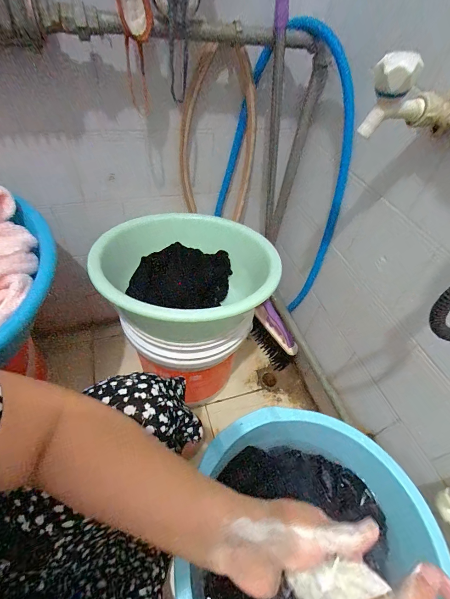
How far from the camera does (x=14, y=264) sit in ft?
1.426

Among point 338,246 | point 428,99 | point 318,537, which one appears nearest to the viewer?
point 318,537

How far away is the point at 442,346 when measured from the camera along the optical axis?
458 mm

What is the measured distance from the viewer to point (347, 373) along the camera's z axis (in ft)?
2.262

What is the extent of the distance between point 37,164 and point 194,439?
61.3 centimetres

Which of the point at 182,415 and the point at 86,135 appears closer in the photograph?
the point at 182,415

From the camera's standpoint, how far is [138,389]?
0.364 m

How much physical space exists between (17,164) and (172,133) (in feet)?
1.080

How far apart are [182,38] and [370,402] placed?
0.744 meters

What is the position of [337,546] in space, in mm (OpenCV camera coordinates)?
(91, 200, 238)

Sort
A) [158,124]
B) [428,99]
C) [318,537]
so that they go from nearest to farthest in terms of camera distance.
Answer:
[318,537], [428,99], [158,124]

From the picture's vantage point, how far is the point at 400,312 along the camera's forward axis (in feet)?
1.694

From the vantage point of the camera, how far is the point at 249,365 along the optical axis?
3.131 feet

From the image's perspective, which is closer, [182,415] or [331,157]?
[182,415]

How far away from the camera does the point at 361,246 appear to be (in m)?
0.589

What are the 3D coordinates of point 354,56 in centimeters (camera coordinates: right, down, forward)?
(26.3, -49.3, 59.8)

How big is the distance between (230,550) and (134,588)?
1.243 ft

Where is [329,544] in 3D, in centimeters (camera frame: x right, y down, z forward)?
(8.4, 19.7, 23.6)

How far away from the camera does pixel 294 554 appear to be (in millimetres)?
230

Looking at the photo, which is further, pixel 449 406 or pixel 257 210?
pixel 257 210

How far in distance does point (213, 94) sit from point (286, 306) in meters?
0.547

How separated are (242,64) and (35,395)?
0.626 meters

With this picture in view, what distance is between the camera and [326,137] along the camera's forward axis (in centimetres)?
66.3
